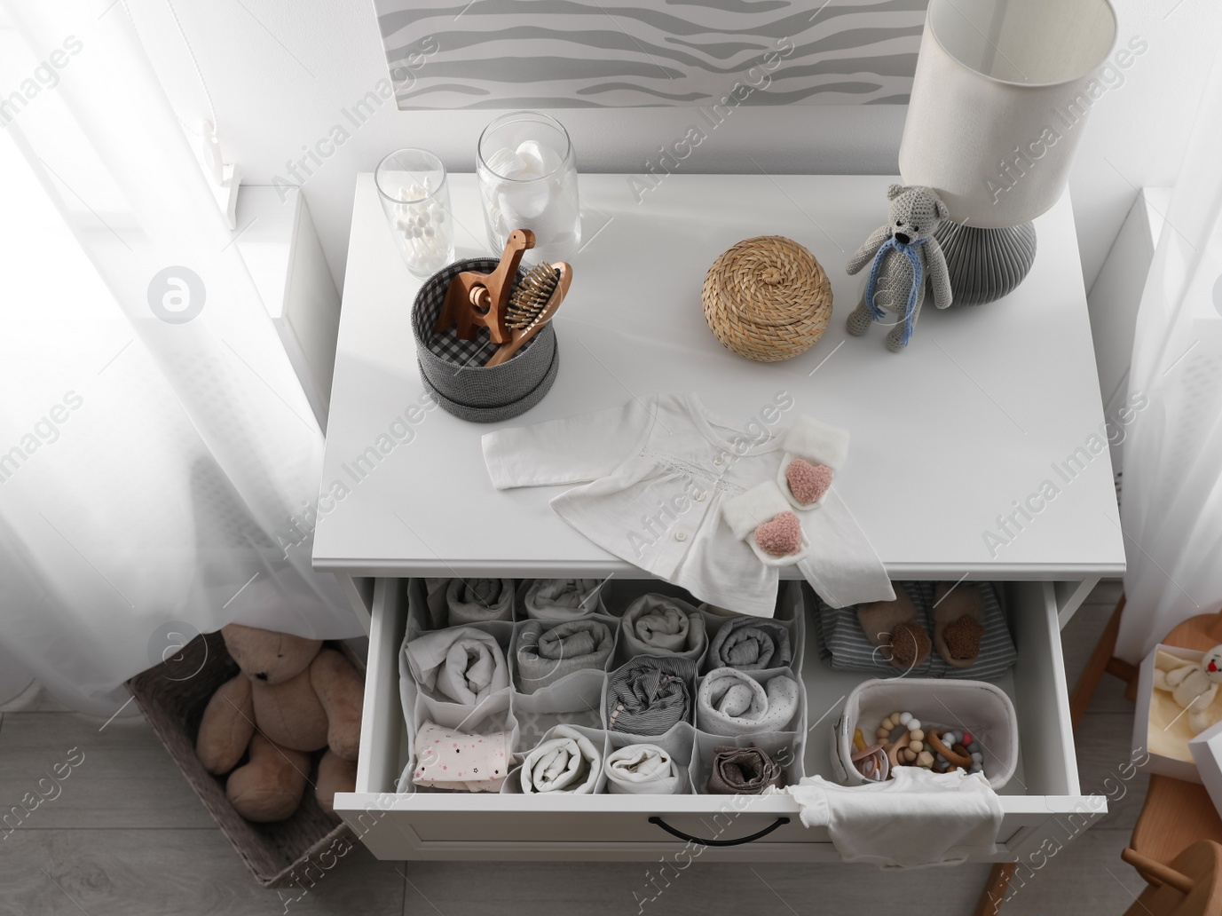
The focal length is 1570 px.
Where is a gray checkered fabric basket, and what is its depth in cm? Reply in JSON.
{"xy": [920, 594], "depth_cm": 178.6}
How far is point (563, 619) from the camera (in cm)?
172.5
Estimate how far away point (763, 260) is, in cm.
161.8
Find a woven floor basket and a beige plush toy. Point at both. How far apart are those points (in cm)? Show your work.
Woven floor basket: pixel (179, 738), depth ~ 189.9 cm
Beige plush toy: pixel (281, 723), depth ~ 193.8 cm
Gap in the image plane ~ 11.4 cm
Depth gap = 193.8 - 189.9 = 3.9 cm
Straight-line distance = sqrt(gap in the image plane**2 + depth gap**2) = sqrt(11.4**2 + 3.9**2) = 12.0 cm
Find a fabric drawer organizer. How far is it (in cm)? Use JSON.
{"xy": [587, 689], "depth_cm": 169.2}
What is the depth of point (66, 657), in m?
1.884
